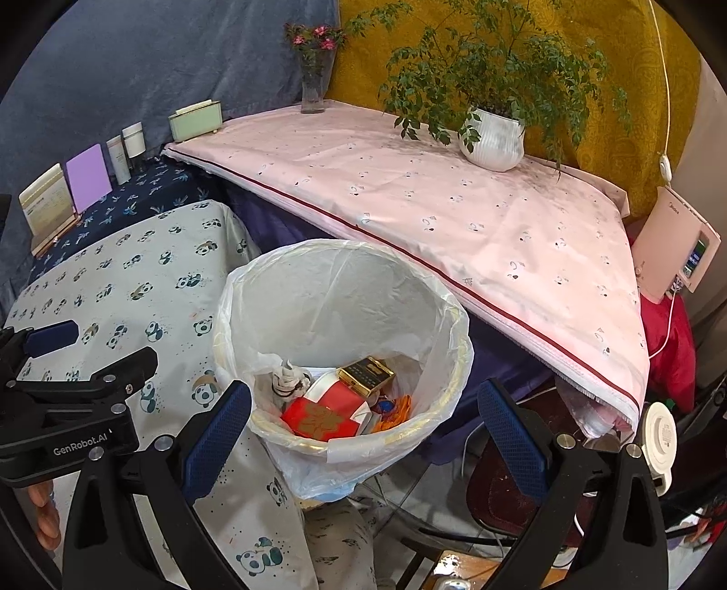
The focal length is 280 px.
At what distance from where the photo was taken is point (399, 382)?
424 mm

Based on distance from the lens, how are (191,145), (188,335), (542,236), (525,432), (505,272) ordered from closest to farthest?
(525,432) → (188,335) → (505,272) → (542,236) → (191,145)

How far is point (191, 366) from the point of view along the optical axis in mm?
227

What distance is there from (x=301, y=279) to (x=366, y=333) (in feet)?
0.45

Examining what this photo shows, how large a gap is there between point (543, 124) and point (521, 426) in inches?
21.53

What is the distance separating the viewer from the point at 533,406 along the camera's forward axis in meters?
0.49

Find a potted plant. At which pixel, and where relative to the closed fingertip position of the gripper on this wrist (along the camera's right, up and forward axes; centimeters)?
[492, 140], offset (26.8, 38.8, 35.1)

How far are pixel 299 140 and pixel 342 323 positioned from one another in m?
0.50

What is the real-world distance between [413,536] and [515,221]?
0.90 m

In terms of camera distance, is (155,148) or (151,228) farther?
(155,148)

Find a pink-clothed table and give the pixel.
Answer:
[454,218]

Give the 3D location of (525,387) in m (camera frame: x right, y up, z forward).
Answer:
(0.313, -0.161, 0.473)

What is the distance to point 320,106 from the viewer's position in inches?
35.73

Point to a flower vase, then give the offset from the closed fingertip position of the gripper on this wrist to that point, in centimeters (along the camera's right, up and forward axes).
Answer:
(312,91), offset (-20.7, 87.2, 72.4)

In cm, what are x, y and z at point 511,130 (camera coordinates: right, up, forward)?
(31.1, 37.3, 45.5)

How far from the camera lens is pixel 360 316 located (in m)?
0.42

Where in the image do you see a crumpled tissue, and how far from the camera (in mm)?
[286, 376], 318 mm

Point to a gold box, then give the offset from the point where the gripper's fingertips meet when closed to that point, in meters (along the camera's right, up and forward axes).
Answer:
[365,371], offset (-0.002, -0.060, 0.277)

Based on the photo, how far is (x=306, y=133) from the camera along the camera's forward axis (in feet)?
2.18

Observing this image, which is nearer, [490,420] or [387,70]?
[490,420]

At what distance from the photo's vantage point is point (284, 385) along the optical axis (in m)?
0.32

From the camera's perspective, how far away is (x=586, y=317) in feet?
0.83

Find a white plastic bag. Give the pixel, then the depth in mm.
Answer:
[346,281], 376 mm
